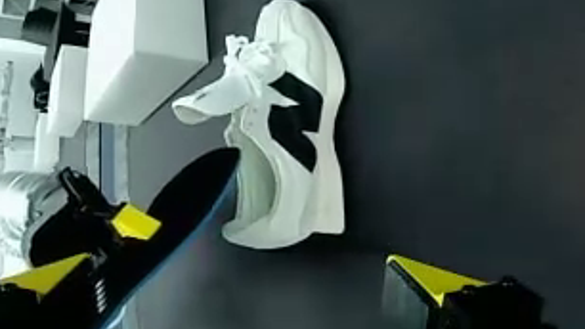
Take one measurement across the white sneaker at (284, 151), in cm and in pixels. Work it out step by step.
Physical size ≈ 22.8 cm
Opposite edges: (239, 39), (315, 229)
Apparent size = sqrt((315 - 239)^2 + (229 - 39)^2) = 205 px
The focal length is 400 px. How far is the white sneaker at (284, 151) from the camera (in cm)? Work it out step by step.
Distance from the camera = focal length * physical size / apparent size = 400 * 22.8 / 205 = 44.5 cm
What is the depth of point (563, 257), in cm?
21.2
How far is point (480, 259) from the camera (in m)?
0.27
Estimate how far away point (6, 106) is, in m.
3.71
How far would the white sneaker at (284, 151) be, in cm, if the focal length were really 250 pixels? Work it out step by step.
Distance from the camera = focal length * physical size / apparent size = 250 * 22.8 / 205 = 27.8 cm
